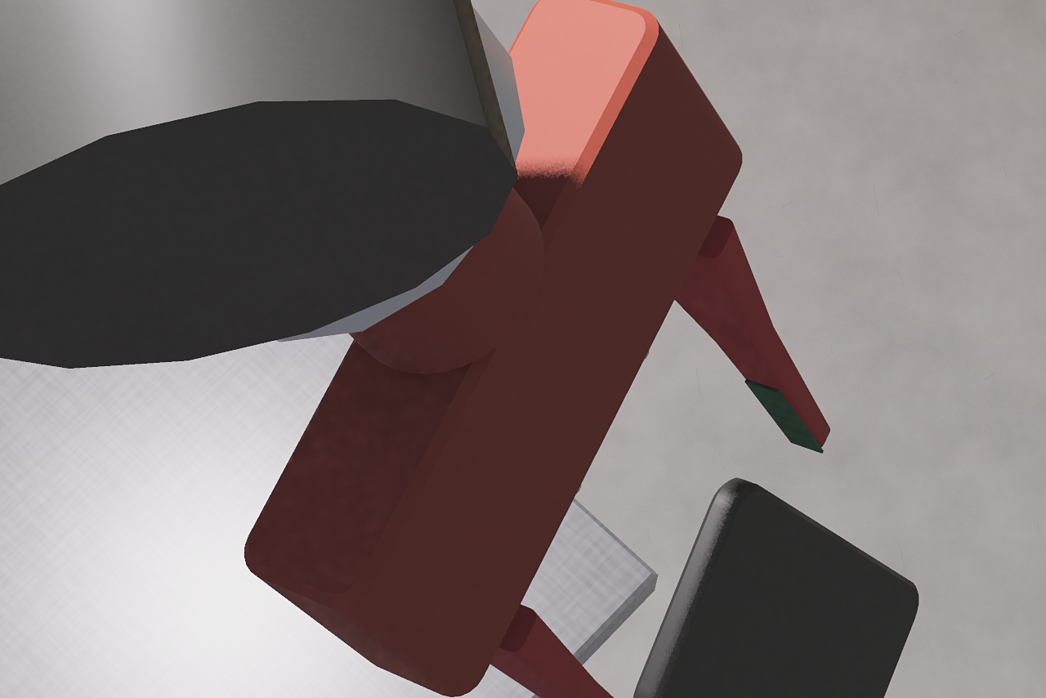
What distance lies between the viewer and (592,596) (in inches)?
42.27

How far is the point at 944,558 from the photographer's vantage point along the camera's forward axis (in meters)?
1.749

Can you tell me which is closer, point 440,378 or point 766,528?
point 440,378

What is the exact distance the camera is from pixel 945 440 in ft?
5.829

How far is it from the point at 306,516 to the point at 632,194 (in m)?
0.098

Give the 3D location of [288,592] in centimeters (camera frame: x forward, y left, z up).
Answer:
(52.4, 4.7, -4.9)

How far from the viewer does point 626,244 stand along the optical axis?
55.7 centimetres

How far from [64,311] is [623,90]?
6.10 inches

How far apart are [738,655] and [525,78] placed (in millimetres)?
202

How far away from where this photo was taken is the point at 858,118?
1.858 m

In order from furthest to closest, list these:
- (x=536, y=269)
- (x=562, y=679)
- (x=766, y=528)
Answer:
(x=766, y=528), (x=562, y=679), (x=536, y=269)

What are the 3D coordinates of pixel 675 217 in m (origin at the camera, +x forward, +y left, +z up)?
(0.571, -0.033, 0.029)

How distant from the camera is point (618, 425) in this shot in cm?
177.8

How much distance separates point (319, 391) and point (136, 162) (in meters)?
0.722

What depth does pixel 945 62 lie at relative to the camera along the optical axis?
1873 mm

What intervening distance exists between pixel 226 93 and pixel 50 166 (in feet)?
0.091

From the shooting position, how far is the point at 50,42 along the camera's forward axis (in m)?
0.380

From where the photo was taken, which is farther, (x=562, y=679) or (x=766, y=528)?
(x=766, y=528)

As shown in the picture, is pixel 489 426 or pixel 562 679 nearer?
pixel 489 426

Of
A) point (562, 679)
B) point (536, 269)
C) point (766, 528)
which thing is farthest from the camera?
point (766, 528)

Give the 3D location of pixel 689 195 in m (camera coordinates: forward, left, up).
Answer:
(0.574, -0.036, 0.033)

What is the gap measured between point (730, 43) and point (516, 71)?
134.2 cm

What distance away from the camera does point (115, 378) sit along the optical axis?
1.104 meters
